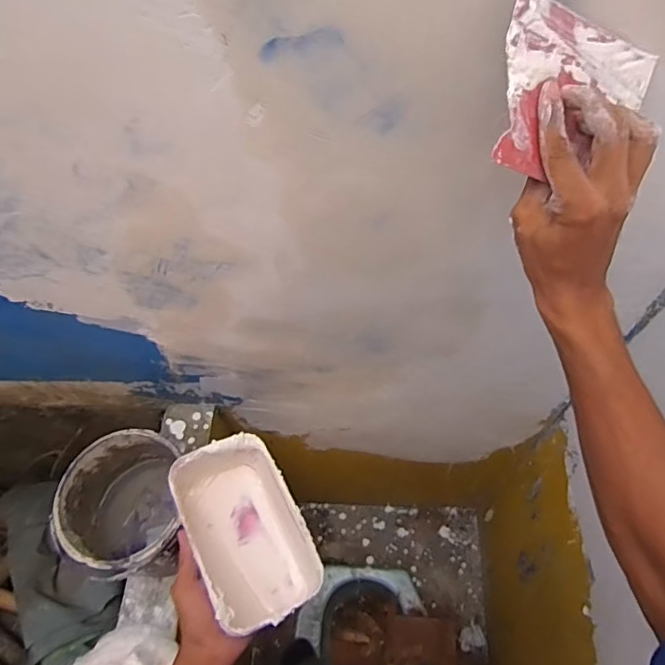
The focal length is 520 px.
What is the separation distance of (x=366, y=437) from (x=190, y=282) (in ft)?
1.94

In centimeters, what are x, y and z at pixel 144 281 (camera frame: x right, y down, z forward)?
(-23.4, -6.3, 65.0)

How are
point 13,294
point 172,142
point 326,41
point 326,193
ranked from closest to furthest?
point 326,41 < point 172,142 < point 326,193 < point 13,294

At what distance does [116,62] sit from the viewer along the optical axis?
0.41 m

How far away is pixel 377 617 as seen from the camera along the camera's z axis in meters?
1.50

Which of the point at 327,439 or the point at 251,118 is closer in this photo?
the point at 251,118

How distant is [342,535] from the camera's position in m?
1.56

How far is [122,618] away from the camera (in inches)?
31.39

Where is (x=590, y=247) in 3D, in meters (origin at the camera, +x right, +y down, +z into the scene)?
(0.174, -0.057, 0.353)

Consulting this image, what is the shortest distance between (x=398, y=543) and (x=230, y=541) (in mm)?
1084

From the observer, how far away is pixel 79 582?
107.9 centimetres

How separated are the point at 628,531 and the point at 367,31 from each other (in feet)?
1.31

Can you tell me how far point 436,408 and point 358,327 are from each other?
334 millimetres

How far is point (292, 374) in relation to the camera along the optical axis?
34.04 inches

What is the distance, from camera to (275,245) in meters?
0.59

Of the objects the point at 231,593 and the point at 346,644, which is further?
the point at 346,644

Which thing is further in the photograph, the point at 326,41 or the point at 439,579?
the point at 439,579

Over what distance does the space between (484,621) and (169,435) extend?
1.04 metres

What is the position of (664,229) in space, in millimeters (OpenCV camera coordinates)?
(334, -104, 525)

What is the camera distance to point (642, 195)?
488mm

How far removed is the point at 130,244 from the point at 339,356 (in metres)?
0.35

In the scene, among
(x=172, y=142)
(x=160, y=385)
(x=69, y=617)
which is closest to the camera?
(x=172, y=142)

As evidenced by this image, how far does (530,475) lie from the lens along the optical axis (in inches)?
44.04
